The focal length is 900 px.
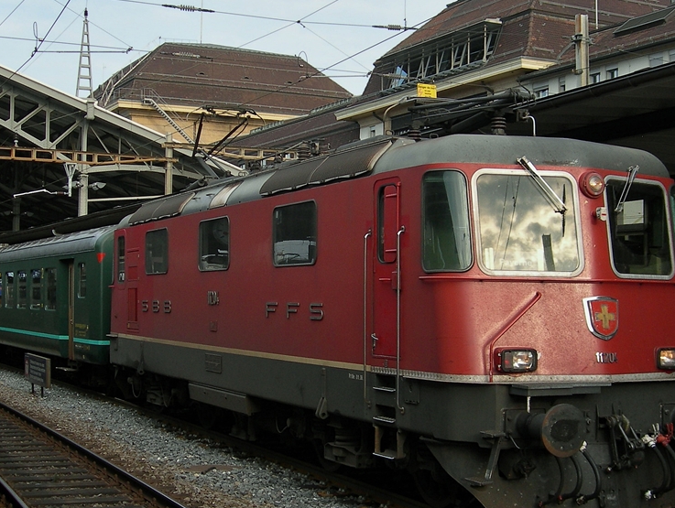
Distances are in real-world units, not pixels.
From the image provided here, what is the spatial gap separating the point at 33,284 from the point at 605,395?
16.0 metres

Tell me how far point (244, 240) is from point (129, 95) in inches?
1666

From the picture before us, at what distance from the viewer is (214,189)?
11748 mm

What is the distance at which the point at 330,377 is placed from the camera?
864 cm

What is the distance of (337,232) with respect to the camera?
339 inches

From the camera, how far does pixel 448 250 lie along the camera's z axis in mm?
7317

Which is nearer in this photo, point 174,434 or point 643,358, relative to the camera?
point 643,358

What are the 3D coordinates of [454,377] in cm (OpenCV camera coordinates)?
(91, 97, 704)

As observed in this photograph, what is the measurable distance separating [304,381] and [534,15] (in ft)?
99.2

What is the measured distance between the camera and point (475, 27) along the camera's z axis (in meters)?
37.9

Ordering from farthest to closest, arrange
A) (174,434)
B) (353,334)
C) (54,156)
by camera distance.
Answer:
1. (54,156)
2. (174,434)
3. (353,334)

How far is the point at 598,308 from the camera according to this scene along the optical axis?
24.4 ft

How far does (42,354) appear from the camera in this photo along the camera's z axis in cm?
2054

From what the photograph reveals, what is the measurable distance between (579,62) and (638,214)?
32.7 feet

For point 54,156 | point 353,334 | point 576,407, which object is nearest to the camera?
point 576,407

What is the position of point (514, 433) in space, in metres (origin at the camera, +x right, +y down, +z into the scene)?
(1.34, 1.36, 6.84)

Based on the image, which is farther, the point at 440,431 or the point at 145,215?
the point at 145,215

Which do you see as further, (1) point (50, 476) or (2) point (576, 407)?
(1) point (50, 476)

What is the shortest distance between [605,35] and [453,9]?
10414 millimetres

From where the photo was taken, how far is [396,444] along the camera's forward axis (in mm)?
7911

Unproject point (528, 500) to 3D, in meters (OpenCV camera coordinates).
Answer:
(1.48, 1.92, 7.01)

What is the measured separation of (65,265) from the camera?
18363 mm

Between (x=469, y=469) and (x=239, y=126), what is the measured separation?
29.2ft
